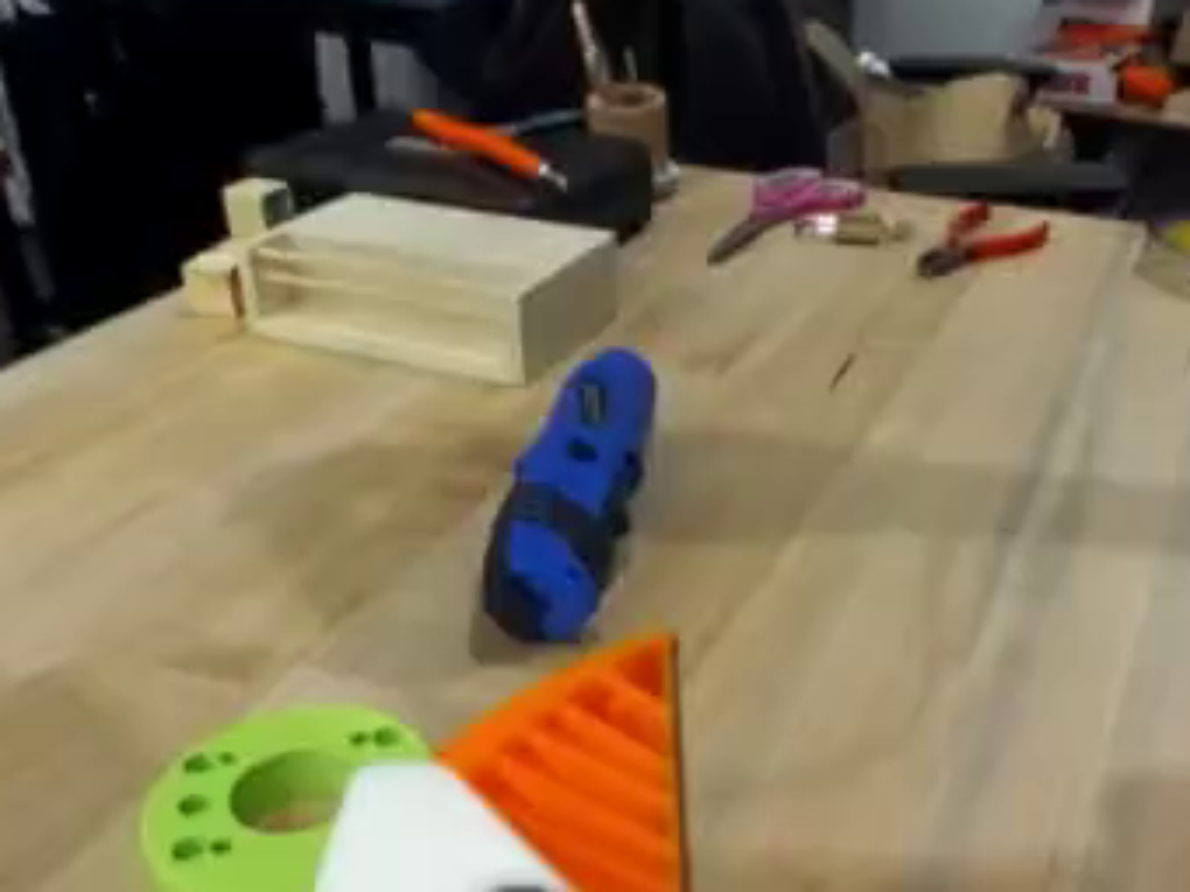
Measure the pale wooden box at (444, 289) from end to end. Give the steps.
Physical size ≈ 21.1 cm
Edge pixels: (247, 260), (611, 315)
Apparent size = √((611 − 247)² + (315 − 260)²) = 368 px
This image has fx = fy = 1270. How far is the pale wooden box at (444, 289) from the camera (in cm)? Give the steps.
Depth = focal length × physical size / apparent size = 1270 × 21.1 / 368 = 72.8 cm
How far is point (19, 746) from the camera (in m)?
0.434
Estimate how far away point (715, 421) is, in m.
0.646
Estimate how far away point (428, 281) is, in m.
0.693
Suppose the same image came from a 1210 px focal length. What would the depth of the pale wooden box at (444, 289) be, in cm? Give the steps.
Depth = focal length × physical size / apparent size = 1210 × 21.1 / 368 = 69.4 cm
